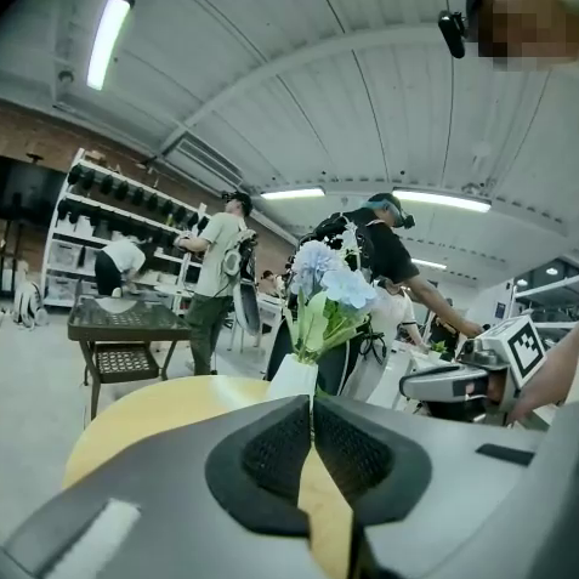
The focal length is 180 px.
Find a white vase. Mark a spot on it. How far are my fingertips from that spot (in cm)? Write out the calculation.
Where the fingertips would meet: at (320, 390), depth ≈ 11.0 cm
White vase: at (295, 376), depth ≈ 23.6 cm
Ahead = object depth − fingertip depth = 23.6 − 11.0 = 12.6 cm
Right of the fingertips ≈ -2.5 cm
Down from the fingertips ≈ 4.1 cm
Straight-line distance = √(ahead² + right² + down²) = √(12.6² + (-2.5)² + 4.1²) = 13.5 cm
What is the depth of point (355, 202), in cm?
300.1
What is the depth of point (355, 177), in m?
2.334
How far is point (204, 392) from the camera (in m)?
0.397
